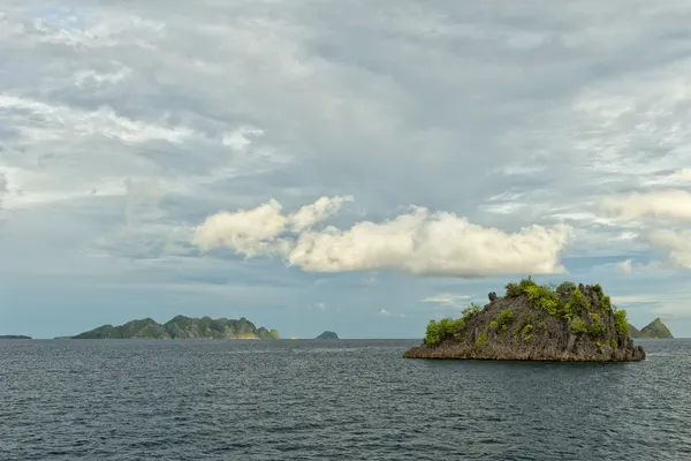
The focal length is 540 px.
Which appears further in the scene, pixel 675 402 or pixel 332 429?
pixel 675 402

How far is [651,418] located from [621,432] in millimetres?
11222

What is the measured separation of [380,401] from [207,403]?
25147 millimetres

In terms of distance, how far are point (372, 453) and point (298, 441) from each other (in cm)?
842

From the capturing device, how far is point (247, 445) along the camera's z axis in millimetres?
52188

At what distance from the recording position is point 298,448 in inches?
2008

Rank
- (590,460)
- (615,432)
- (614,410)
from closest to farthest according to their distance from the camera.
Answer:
1. (590,460)
2. (615,432)
3. (614,410)

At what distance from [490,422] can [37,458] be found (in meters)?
47.1

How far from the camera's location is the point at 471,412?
69750 millimetres

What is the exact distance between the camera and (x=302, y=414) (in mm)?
68938

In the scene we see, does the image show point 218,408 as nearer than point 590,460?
No

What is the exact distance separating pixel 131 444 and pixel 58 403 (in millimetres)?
34045

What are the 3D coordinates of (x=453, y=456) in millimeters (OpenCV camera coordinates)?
(9588, 20150, 47875)

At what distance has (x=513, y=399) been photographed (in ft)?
261

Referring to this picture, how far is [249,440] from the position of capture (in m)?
54.0

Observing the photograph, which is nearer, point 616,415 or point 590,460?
point 590,460

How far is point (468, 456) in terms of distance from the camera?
47.8 meters

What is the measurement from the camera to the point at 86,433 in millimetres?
57688

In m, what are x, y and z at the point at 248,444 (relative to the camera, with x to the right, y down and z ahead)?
(-9.52, 20.91, 52.62)

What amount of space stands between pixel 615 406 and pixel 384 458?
43.1m

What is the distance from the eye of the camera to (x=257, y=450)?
5038cm

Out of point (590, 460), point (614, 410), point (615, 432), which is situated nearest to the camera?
point (590, 460)

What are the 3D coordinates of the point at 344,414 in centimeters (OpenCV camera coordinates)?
(-7, 2355, 6894)
